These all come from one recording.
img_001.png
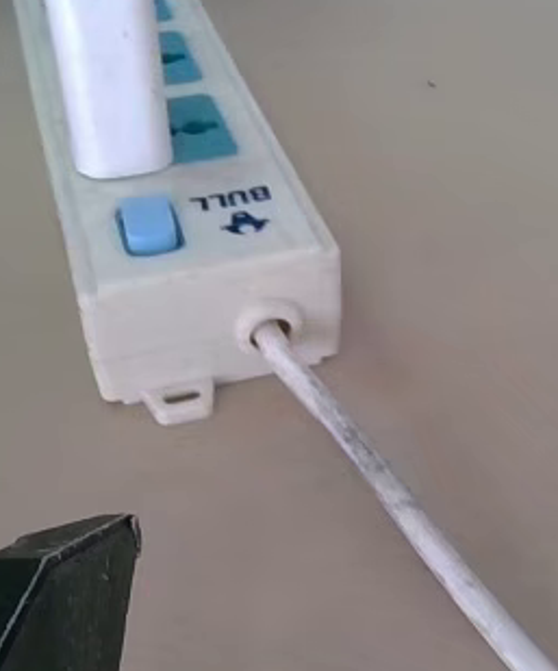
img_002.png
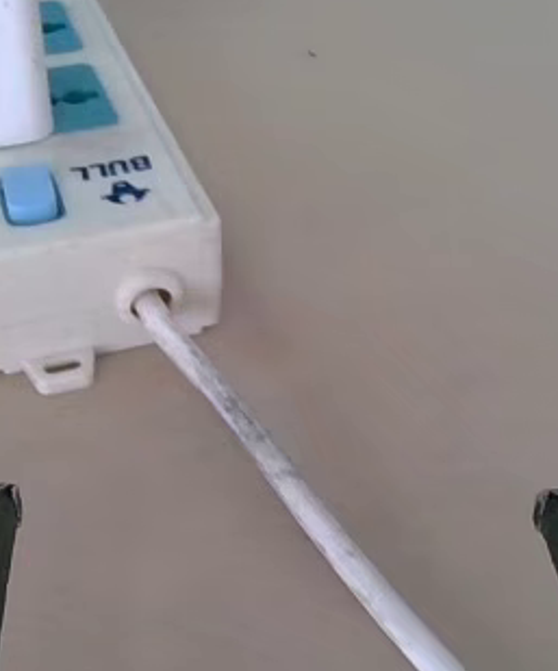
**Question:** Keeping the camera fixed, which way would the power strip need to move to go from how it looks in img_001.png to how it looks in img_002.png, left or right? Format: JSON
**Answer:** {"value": "left"}

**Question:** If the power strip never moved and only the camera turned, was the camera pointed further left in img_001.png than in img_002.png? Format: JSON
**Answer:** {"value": "yes"}

